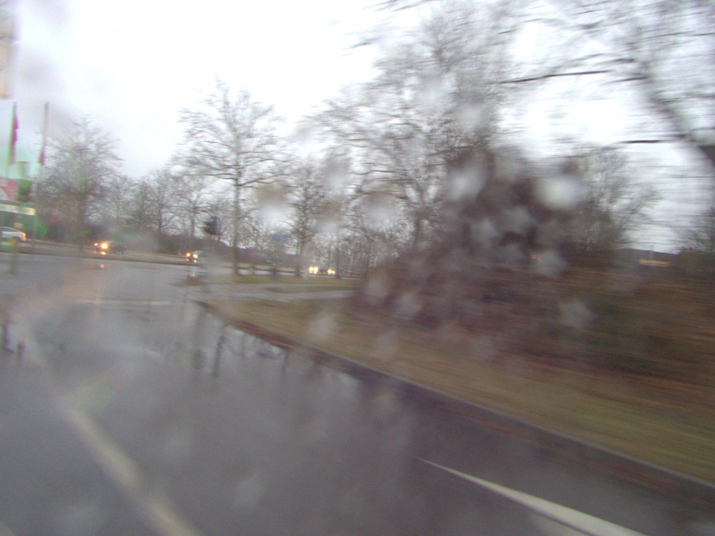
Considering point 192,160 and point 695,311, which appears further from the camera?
point 192,160

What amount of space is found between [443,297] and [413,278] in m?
1.79

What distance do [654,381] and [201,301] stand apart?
1275 cm

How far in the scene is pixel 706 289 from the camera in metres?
8.36

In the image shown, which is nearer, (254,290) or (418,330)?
(418,330)

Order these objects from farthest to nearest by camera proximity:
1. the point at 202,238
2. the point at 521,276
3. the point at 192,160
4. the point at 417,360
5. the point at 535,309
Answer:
1. the point at 192,160
2. the point at 202,238
3. the point at 521,276
4. the point at 535,309
5. the point at 417,360

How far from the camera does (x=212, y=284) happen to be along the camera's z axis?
22.4 m

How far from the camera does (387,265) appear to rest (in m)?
12.7

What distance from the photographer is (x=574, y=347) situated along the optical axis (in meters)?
7.61

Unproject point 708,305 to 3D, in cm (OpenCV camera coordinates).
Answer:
(679, 69, 815)

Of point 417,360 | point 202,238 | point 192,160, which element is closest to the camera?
point 417,360

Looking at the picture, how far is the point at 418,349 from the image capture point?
8520mm

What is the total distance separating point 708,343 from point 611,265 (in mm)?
4349

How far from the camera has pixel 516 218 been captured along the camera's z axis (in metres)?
14.6

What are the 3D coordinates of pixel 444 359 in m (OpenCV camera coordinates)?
(1.57, 1.59, 7.79)

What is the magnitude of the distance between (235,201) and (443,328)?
86.5ft

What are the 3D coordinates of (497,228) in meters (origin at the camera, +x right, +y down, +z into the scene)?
(5.20, -1.43, 16.12)

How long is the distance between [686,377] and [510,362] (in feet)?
8.56

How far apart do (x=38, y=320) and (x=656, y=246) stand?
45.8 ft

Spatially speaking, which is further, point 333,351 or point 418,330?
point 418,330

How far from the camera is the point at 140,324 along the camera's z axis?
917 centimetres

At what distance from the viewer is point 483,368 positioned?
7408 millimetres

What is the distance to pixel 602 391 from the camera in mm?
6405
